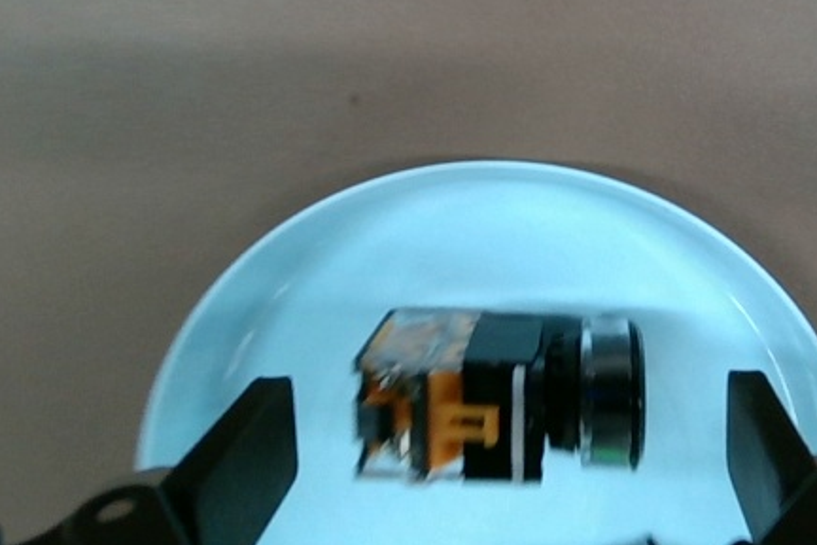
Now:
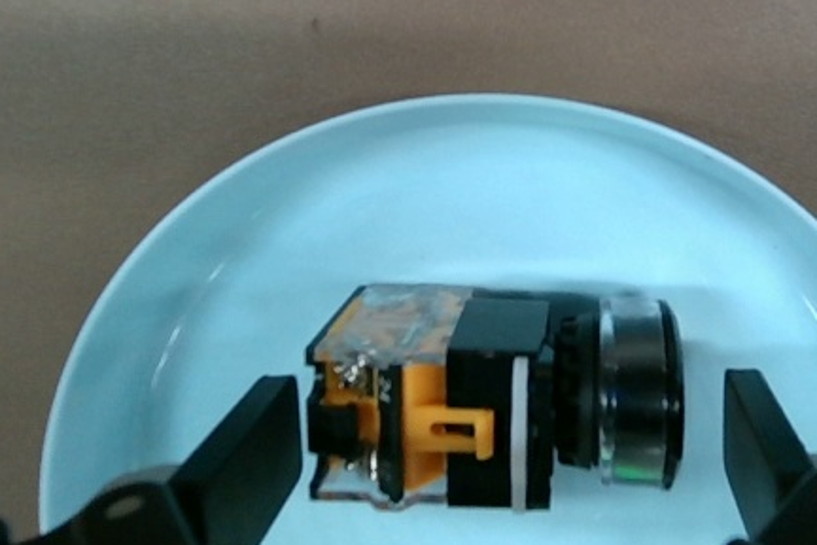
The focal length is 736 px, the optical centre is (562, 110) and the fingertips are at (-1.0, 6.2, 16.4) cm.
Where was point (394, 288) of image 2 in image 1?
[418, 311]
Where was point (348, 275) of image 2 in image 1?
[383, 300]
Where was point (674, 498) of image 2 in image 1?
[638, 476]
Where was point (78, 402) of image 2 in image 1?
[173, 391]
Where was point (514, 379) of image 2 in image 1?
[514, 383]
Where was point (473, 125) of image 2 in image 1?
[482, 183]
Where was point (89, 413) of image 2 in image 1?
[180, 400]
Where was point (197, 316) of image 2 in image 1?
[263, 330]
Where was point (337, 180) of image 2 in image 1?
[374, 225]
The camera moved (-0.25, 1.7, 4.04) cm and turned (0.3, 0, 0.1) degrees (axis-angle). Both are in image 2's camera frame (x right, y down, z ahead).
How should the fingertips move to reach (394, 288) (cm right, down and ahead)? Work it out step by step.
Match in image 1: (418, 311)
Lens distortion: small
With the camera's turn undone = (418, 311) rotated by (-0.3, 0, -0.1) degrees = (418, 315)
Parallax in y = 315 - 288 = 27 px
Pixels from centre = 315 - 110 = 205 px
Depth = (focal length × move down - pixels from centre × move ahead) / parallax = (736 × 1.7 - 205 × 4.04) / 27 = (1251.2 - 828.2) / 27 = 423 / 27 = 15.7 cm
Right of the camera = (x - centre x) × depth / focal length = (394 - 562) × 15.7 / 736 = -3.6 cm
Down from the camera = (y - centre y) × depth / focal length = (288 - 110) × 15.7 / 736 = 3.8 cm
Offset = (right, down, depth) - fingertips = (-3.6, 3.8, 15.7) - (-1.0, 6.2, 16.4) = (-2.6, -2.4, -0.7) cm
Between the fingers? no
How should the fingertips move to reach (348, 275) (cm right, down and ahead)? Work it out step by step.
Match in image 1: (383, 300)
Lens distortion: small
With the camera's turn undone = (383, 300) rotated by (-0.3, 0, -0.1) degrees = (383, 304)
Parallax in x = 383 - 348 = 35 px
Pixels from centre = 383 - 562 = -179 px
Depth = (focal length × move right - pixels from centre × move ahead) / parallax = (736 × (-0.25) - (-179) × 4.04) / 35 = (-184 - (-723.16)) / 35 = 539.16 / 35 = 15.4 cm
Right of the camera = (x - centre x) × depth / focal length = (348 - 562) × 15.4 / 736 = -4.5 cm
Down from the camera = (y - centre y) × depth / focal length = (275 - 110) × 15.4 / 736 = 3.5 cm
Offset = (right, down, depth) - fingertips = (-4.5, 3.5, 15.4) - (-1.0, 6.2, 16.4) = (-3.5, -2.7, -1.0) cm
Between the fingers? no
